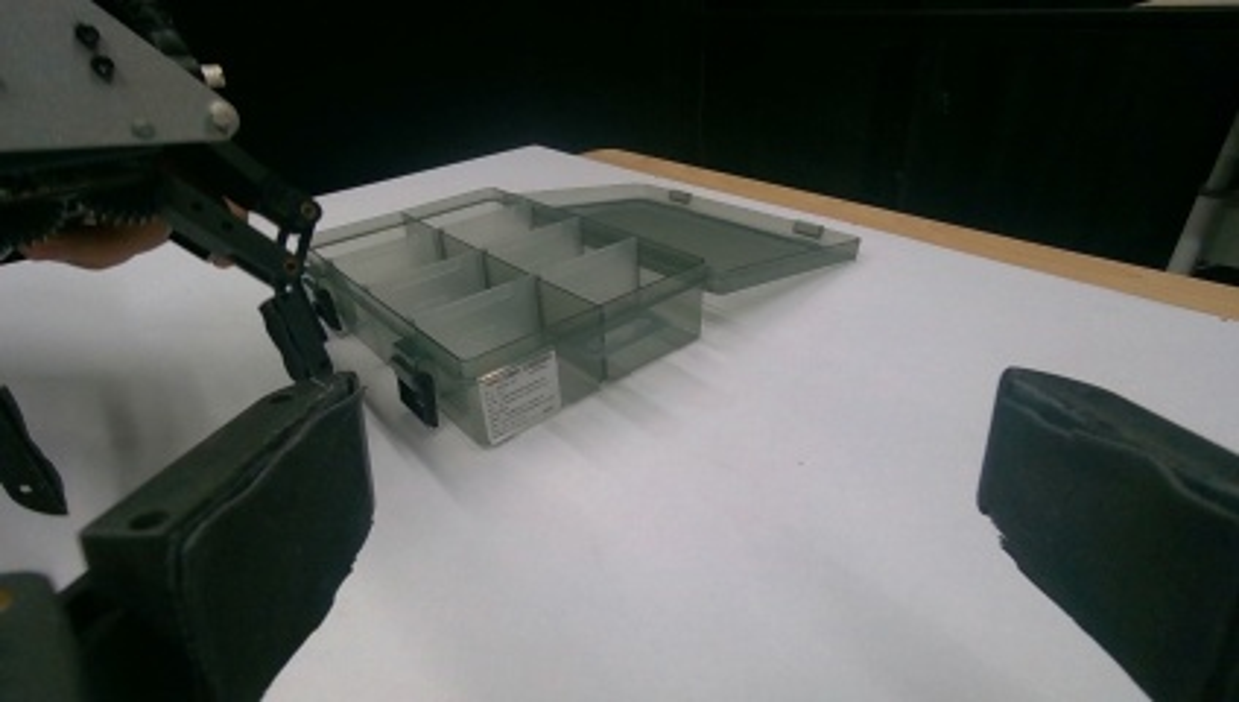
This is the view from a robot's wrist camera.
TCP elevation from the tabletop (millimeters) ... 92
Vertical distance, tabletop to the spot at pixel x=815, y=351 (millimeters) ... 0
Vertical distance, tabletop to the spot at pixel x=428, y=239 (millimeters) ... 34
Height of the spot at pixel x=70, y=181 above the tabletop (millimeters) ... 113
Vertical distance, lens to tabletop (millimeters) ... 156
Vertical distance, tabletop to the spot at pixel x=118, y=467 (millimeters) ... 0
